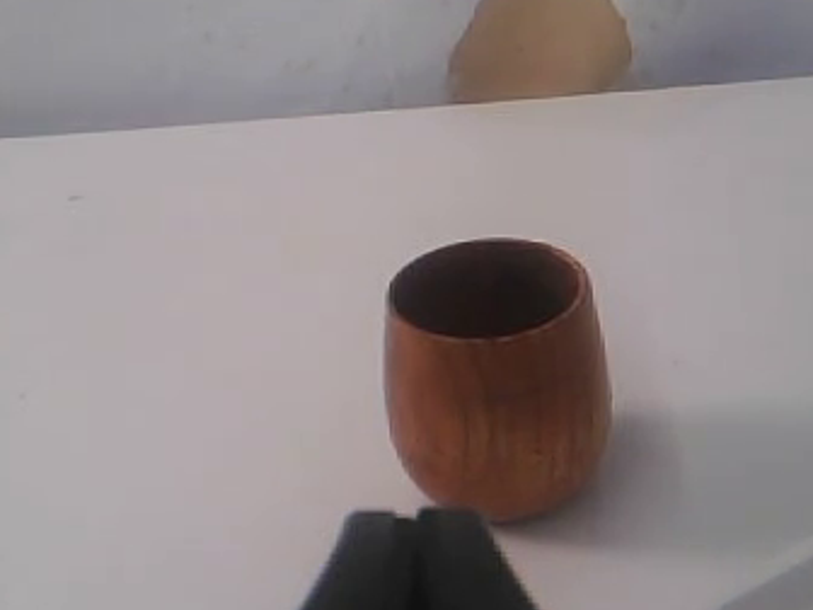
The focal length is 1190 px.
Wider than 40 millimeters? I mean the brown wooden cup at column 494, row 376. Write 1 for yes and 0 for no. 1
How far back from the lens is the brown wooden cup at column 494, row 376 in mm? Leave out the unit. 359
